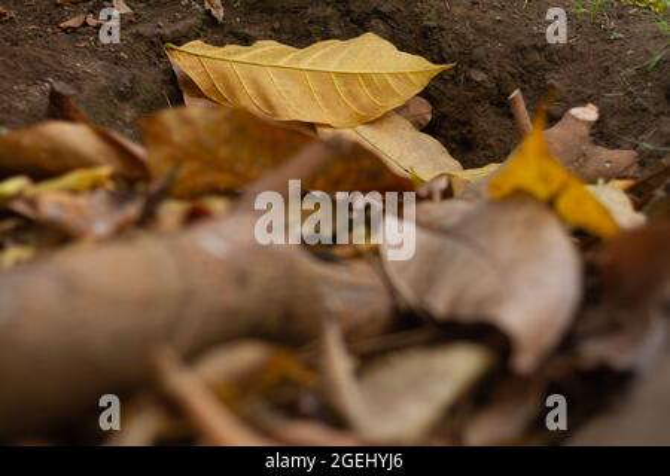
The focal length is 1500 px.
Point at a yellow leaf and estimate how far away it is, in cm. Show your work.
Location: (307, 78)
Edges: (170, 60), (444, 69)
Size in the image = √((444 − 170)² + (69 − 60)²) = 274 px
Physical size ≈ 16.0 cm
Depth = focal length × physical size ÷ size in the image = 1500 × 16.0 ÷ 274 = 87.6 cm
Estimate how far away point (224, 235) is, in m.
0.527
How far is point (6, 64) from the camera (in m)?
0.878
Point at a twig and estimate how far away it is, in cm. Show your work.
Location: (520, 112)
Edges: (514, 91), (526, 134)
Size in the image = √((526 − 514)² + (134 − 91)²) = 45 px
Physical size ≈ 2.3 cm
Depth = focal length × physical size ÷ size in the image = 1500 × 2.3 ÷ 45 = 76.7 cm
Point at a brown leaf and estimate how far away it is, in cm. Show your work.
Location: (244, 152)
Edges: (146, 137), (408, 182)
Size in the image = √((408 − 146)² + (182 − 137)²) = 266 px
Physical size ≈ 10.7 cm
Depth = focal length × physical size ÷ size in the image = 1500 × 10.7 ÷ 266 = 60.3 cm
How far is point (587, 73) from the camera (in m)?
1.009
